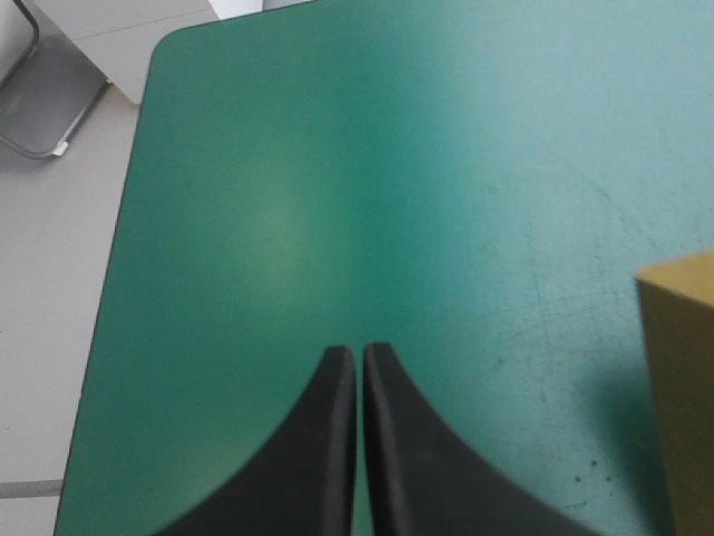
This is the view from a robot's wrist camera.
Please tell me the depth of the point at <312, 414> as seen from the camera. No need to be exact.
9 centimetres
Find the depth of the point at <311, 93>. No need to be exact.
45 centimetres
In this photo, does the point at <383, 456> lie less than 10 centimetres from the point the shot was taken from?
yes
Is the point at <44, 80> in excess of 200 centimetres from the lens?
no
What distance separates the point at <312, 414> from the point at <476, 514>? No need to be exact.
3 centimetres
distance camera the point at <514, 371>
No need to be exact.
33 centimetres
